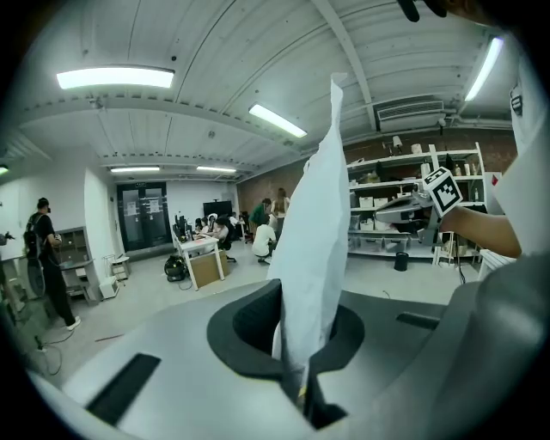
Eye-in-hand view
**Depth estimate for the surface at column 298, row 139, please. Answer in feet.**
10.0ft

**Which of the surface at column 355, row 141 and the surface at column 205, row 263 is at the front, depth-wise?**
the surface at column 205, row 263

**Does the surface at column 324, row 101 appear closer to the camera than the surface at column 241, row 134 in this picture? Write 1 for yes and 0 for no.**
1

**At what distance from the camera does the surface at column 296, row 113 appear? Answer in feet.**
6.5ft

